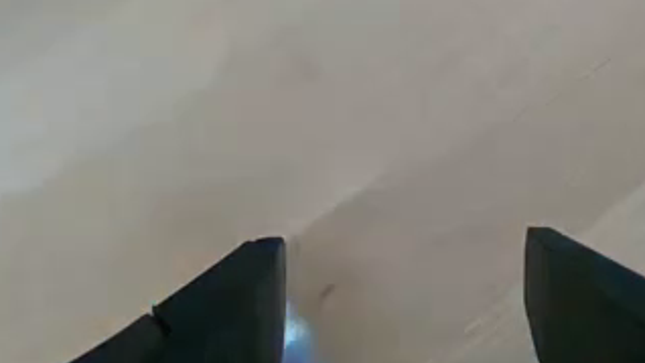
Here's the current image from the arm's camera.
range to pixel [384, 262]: 0.17 meters
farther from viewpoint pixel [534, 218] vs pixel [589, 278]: Pixel [534, 218]
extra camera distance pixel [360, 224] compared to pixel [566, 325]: 0.08 meters
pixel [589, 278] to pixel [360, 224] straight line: 0.09 meters
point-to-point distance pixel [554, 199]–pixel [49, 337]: 0.14 meters
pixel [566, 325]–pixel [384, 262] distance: 0.09 meters
